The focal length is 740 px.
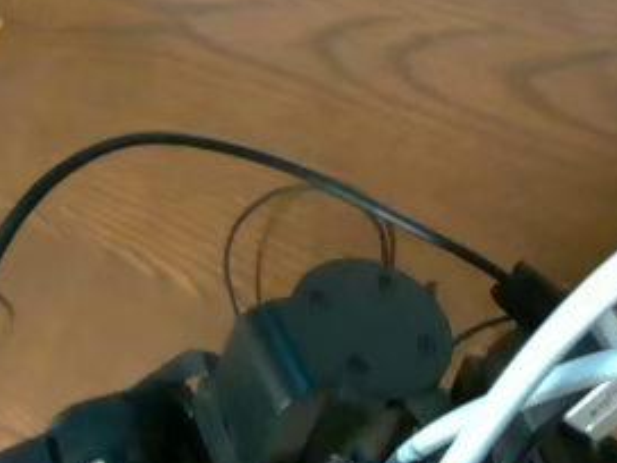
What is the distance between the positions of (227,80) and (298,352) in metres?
0.53

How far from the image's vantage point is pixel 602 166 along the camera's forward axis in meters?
0.49

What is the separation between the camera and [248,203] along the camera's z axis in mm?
652

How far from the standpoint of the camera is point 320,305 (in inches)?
9.40

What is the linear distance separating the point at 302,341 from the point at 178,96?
56.4cm

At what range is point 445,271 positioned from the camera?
0.53 m

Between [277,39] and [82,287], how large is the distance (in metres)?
0.30

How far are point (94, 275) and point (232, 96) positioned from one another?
21.8cm

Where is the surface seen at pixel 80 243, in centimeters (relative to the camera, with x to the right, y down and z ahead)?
(-22.4, 1.3, 75.4)

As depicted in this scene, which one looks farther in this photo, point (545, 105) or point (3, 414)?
point (3, 414)

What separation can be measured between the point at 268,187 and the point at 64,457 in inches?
16.14

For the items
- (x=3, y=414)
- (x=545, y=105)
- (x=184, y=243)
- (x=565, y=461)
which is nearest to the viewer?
(x=565, y=461)

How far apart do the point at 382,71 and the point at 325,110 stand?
0.06 meters

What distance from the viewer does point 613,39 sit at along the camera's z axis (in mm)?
516

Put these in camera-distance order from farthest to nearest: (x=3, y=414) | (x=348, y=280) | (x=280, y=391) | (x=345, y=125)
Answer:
1. (x=3, y=414)
2. (x=345, y=125)
3. (x=348, y=280)
4. (x=280, y=391)

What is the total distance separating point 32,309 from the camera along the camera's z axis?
760 mm

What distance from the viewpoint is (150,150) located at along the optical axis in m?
0.74

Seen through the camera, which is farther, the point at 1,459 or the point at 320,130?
the point at 320,130

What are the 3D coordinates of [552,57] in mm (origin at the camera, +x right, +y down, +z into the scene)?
(183, -130, 539)

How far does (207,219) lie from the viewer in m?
0.67

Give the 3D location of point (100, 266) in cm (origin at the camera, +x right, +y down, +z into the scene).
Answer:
(-19.7, 3.4, 72.6)

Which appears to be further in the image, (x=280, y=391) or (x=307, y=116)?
(x=307, y=116)

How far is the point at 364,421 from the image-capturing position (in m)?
0.23
